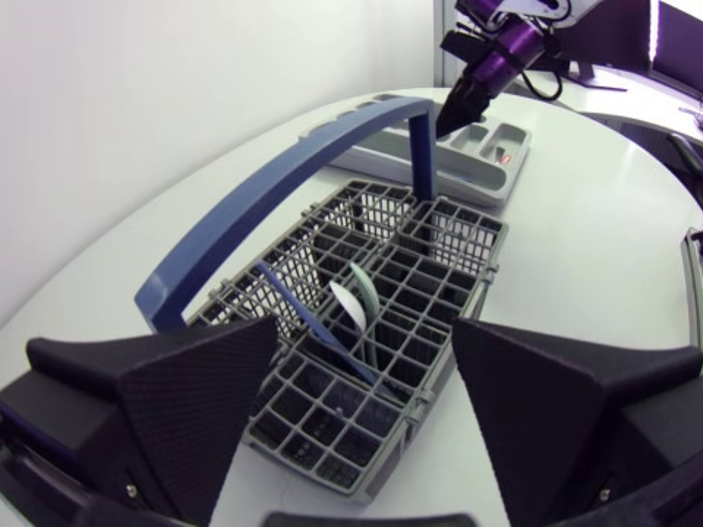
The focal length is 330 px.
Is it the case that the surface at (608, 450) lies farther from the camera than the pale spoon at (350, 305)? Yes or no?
No

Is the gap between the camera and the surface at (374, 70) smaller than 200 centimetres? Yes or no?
Yes

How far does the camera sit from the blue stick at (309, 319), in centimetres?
The distance from the camera to the blue stick at (309, 319) is 17 centimetres.

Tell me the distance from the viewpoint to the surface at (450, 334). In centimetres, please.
The range from the camera to the surface at (450, 334) is 17 centimetres.

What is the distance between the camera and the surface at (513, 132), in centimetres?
From where the picture was taken, the surface at (513, 132) is about 57 centimetres away.

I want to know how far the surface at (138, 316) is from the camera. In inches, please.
Along the camera's viewing axis, the surface at (138, 316) is 14 inches out.

